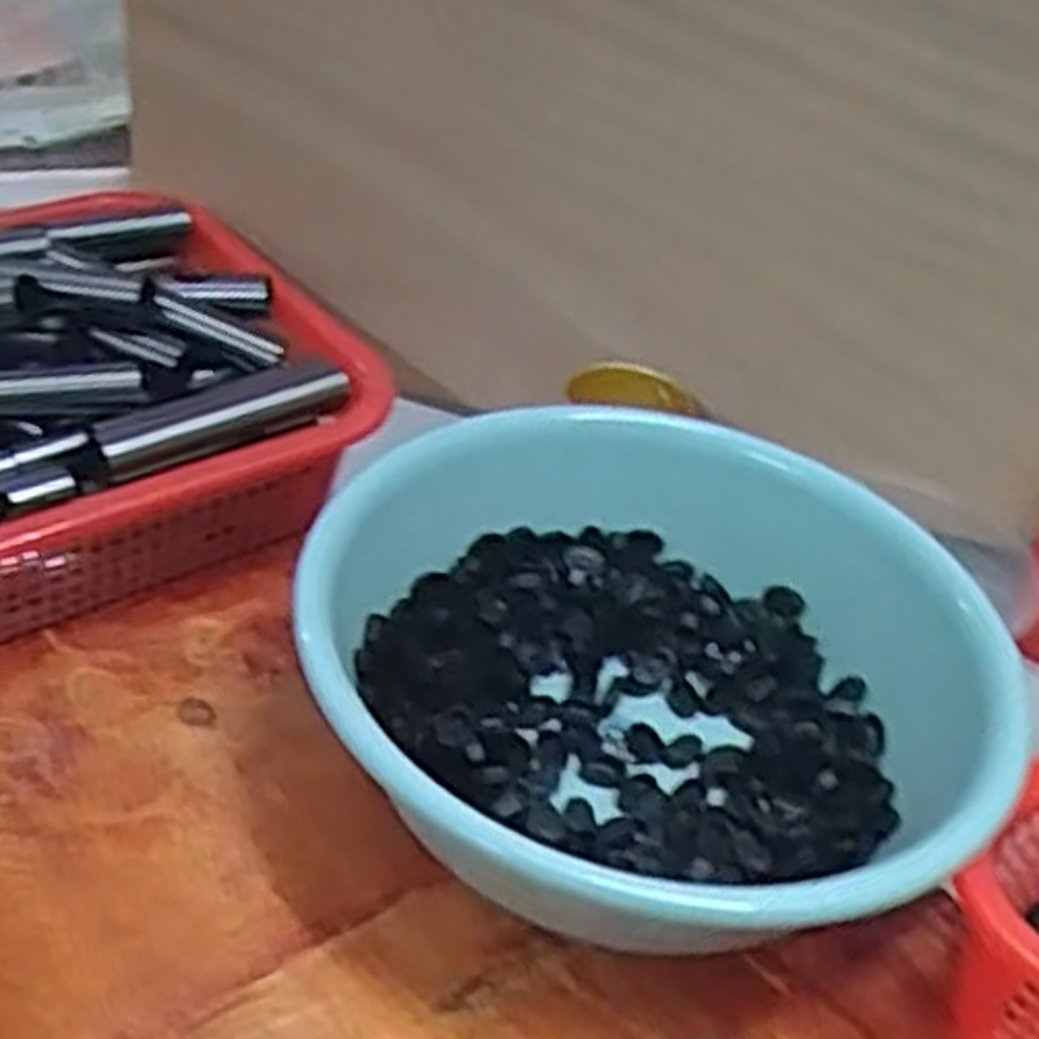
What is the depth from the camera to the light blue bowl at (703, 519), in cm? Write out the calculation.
Opposite edges: (300, 670), (1025, 670)
Physical span across the view ≈ 32.6 cm
Span in the image = 1025 - 300 = 725 px
Focal length ≈ 1310 px
Depth = focal length · physical span / span in the image = 1310 · 32.6 / 725 = 58.9 cm
